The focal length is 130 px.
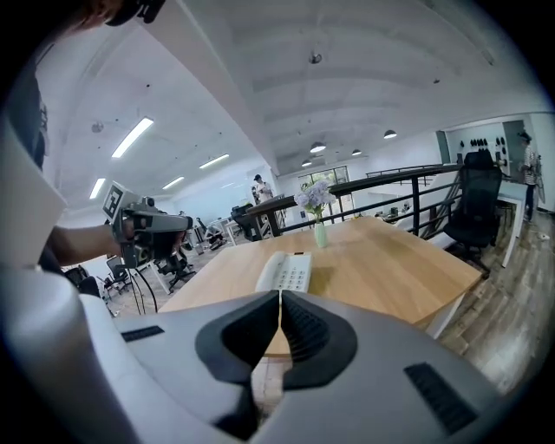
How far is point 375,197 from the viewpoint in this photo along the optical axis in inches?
194.70

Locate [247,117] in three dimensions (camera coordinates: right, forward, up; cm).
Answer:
(-44.0, 146.5, 148.1)

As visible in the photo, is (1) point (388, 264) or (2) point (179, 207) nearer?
(1) point (388, 264)

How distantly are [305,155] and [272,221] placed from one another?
5.875m

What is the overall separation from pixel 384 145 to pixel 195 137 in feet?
25.756

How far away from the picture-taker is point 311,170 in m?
6.095

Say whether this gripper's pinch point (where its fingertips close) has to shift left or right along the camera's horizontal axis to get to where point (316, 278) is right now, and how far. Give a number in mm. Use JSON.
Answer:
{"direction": "right", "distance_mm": 135}

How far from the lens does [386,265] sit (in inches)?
14.49

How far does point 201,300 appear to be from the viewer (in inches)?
18.16

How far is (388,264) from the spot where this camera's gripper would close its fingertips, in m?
0.471

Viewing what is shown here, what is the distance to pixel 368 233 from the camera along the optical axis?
615 millimetres

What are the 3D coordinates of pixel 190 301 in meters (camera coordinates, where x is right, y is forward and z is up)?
(-0.395, 0.465, -0.334)

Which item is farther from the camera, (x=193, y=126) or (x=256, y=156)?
(x=256, y=156)

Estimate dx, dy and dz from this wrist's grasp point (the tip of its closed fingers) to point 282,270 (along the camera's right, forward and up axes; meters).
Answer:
(0.016, 0.349, -0.106)

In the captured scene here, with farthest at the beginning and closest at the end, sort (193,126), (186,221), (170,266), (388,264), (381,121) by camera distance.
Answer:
(381,121) > (193,126) > (170,266) > (388,264) > (186,221)

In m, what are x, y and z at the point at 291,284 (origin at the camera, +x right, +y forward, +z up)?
(0.038, 0.388, -0.185)

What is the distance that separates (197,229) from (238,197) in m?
2.210

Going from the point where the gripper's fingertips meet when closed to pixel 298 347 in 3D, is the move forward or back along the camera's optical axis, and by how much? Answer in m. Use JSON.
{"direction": "back", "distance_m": 0.032}

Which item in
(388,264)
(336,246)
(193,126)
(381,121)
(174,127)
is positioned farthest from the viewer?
(381,121)

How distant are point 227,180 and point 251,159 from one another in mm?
1377

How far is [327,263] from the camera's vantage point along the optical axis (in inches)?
19.86

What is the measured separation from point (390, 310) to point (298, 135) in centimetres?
564.3

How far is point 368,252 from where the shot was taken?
0.474 meters

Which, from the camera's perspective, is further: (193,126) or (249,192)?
(249,192)

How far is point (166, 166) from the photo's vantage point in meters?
3.818

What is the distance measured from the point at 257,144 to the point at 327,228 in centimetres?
254.0

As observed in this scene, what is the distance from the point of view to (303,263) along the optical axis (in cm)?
45.0
